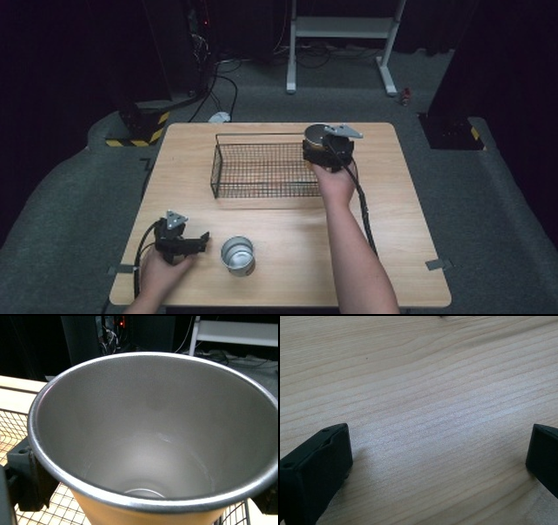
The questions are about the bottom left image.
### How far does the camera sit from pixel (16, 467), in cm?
Approximately 6.5 centimeters

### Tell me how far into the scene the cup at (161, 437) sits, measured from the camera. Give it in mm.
Approximately 126 millimeters

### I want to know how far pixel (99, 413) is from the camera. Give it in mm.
Approximately 102 millimeters

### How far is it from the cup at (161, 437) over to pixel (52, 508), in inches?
Approximately 7.5 inches

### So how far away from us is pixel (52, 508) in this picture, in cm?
Approximately 23.1 centimeters

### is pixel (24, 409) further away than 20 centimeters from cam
Yes

